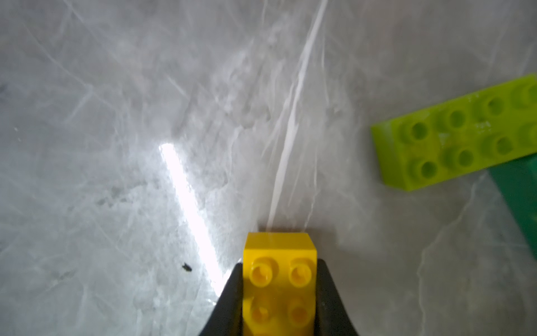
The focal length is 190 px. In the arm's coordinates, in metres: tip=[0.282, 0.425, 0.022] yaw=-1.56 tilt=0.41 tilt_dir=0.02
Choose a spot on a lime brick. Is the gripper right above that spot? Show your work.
Lime brick: pixel (474, 132)
Spot straight below the gripper: (268, 274)
Offset right in the image ≈ 0.091 m
Offset up in the image ≈ 0.066 m
Image right, in the arm's axes = (cos(yaw), sin(yaw)) = (cos(-1.56), sin(-1.56)) = (0.011, -1.000)
Image up, in the arm's axes = (-sin(yaw), cos(yaw)) = (1.000, 0.011)
Move = offset right × image right + offset up × image up = 0.091 × (0.011, -1.000) + 0.066 × (1.000, 0.011) = (0.067, -0.090) m
Goal = tip + move = (0.282, 0.425) + (0.067, -0.090) = (0.349, 0.335) m
Distance to move = √(0.067² + (-0.090)²) = 0.112 m
Lined up (within 0.02 m)? 0.112 ≥ 0.02, so no
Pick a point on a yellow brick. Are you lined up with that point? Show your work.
Yellow brick: pixel (280, 256)
Spot straight below the gripper: (268, 274)
Offset right in the image ≈ 0.005 m
Offset up in the image ≈ 0.016 m
Image right, in the arm's axes = (cos(yaw), sin(yaw)) = (cos(-1.56), sin(-1.56)) = (0.011, -1.000)
Image up, in the arm's axes = (-sin(yaw), cos(yaw)) = (1.000, 0.011)
Move = offset right × image right + offset up × image up = 0.005 × (0.011, -1.000) + 0.016 × (1.000, 0.011) = (0.016, -0.005) m
Goal = tip + move = (0.282, 0.425) + (0.016, -0.005) = (0.298, 0.420) m
Distance to move = √(0.016² + (-0.005)²) = 0.017 m
Lined up (within 0.02 m)? 0.017 < 0.02, so yes
